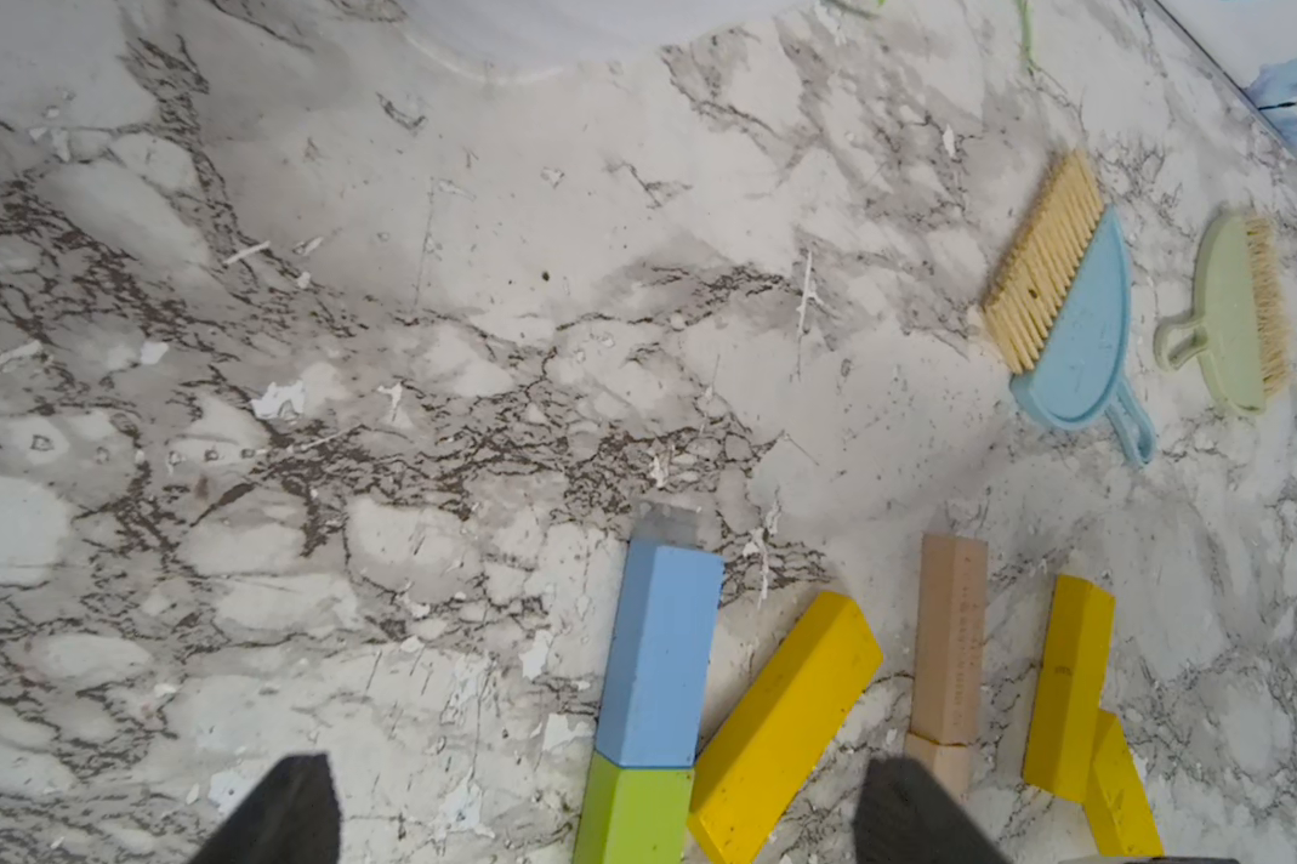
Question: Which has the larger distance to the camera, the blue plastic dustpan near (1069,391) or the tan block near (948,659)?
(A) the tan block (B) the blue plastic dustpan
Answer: B

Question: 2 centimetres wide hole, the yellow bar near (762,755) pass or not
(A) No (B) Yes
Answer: A

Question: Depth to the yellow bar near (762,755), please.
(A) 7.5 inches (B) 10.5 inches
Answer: B

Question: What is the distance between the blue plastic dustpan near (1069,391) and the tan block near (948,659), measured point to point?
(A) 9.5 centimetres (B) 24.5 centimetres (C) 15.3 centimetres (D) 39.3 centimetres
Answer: C

